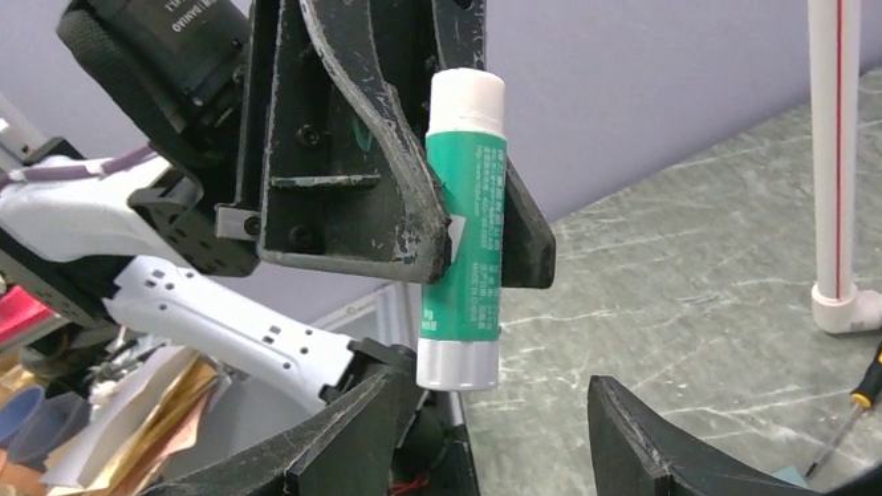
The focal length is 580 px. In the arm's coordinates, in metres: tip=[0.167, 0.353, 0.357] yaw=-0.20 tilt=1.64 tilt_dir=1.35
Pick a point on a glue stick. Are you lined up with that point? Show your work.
Glue stick: at (456, 364)
Going straight down, the gripper lands at: (493, 387)
Gap right in the image: about 0.001 m
Gap up in the image: about -0.008 m, ignoring height (the point only appears above the landing spot because of the viewpoint)
Image right, in the arm's axes = (cos(yaw), sin(yaw)) = (cos(-0.20), sin(-0.20)) = (0.980, -0.199)
Image up, in the arm's axes = (-sin(yaw), cos(yaw)) = (0.199, 0.980)
Move = gap right * image right + gap up * image up = 0.001 * (0.980, -0.199) + (-0.008) * (0.199, 0.980) = (-0.001, -0.008) m
New position = tip + move = (0.167, 0.353) + (-0.001, -0.008) = (0.166, 0.345) m
Distance to move = sqrt((-0.001)^2 + (-0.008)^2) = 0.008 m
Lined up (within 0.02 m)? 0.008 < 0.02, so yes
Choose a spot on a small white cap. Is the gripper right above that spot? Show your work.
Small white cap: at (468, 89)
Going straight down, the gripper lands at: (493, 387)
Gap right in the image: about 0.018 m, ignoring height (the point only appears left of the landing spot because of the viewpoint)
Gap up in the image: about 0.036 m
Image right, in the arm's axes = (cos(yaw), sin(yaw)) = (cos(-0.20), sin(-0.20)) = (0.980, -0.199)
Image up, in the arm's axes = (-sin(yaw), cos(yaw)) = (0.199, 0.980)
Move = gap right * image right + gap up * image up = 0.018 * (0.980, -0.199) + 0.036 * (0.199, 0.980) = (0.025, 0.032) m
New position = tip + move = (0.167, 0.353) + (0.025, 0.032) = (0.192, 0.385) m
Distance to move = sqrt(0.025^2 + 0.032^2) = 0.041 m
Lined up (within 0.02 m)? 0.041 >= 0.02, so no
